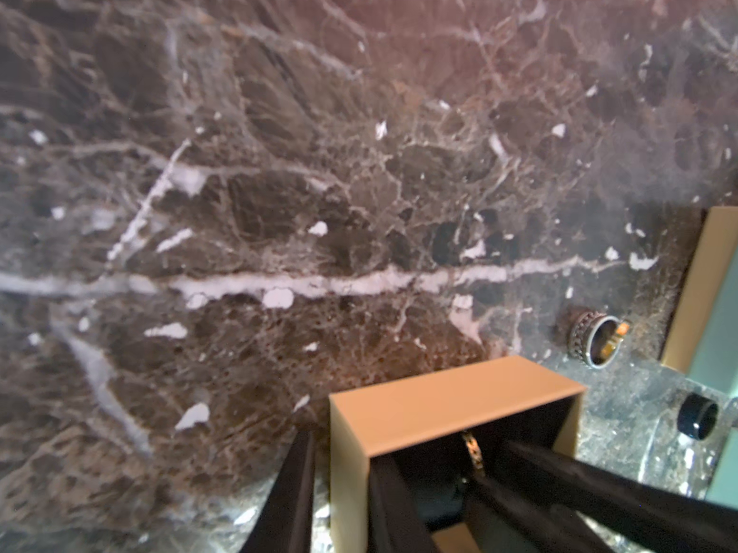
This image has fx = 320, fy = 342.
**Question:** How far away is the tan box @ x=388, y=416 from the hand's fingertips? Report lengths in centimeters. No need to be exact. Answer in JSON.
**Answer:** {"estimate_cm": 2}

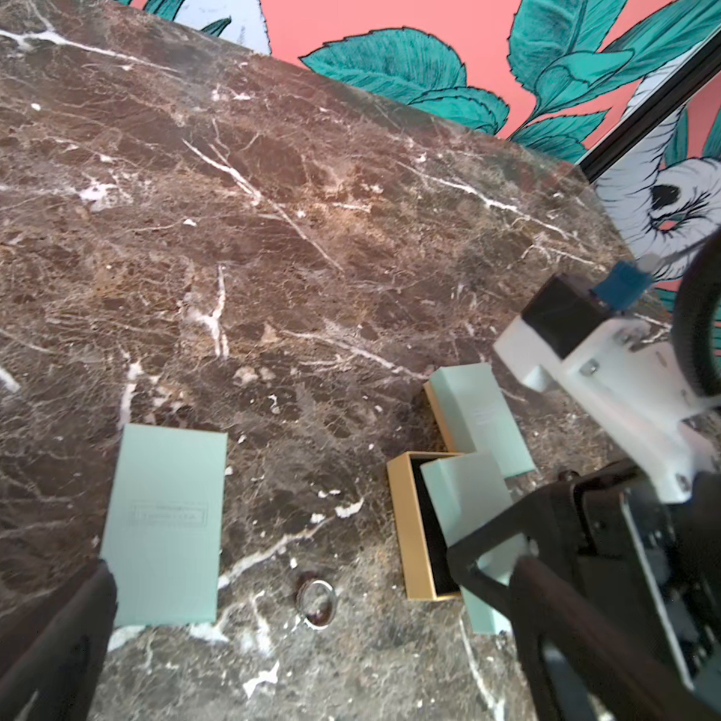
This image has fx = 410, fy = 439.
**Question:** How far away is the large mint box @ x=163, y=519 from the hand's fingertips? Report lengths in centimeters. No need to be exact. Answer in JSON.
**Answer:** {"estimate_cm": 11}

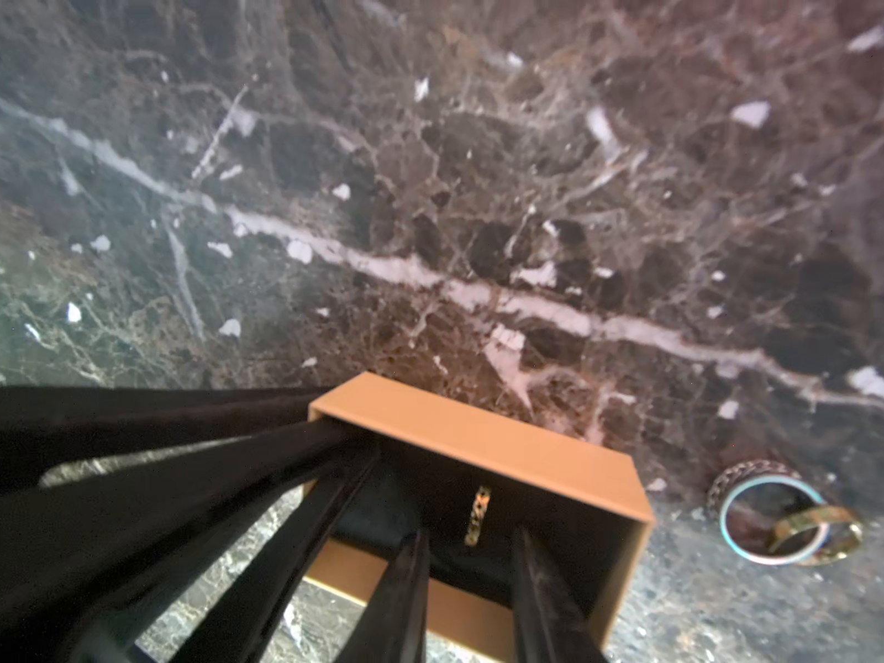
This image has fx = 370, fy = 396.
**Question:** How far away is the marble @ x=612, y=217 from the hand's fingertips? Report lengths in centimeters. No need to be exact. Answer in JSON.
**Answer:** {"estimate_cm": 8}

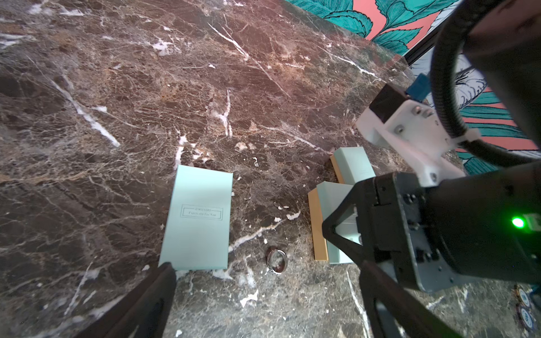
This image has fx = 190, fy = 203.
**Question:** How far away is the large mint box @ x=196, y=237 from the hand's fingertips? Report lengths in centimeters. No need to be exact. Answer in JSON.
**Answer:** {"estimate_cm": 8}

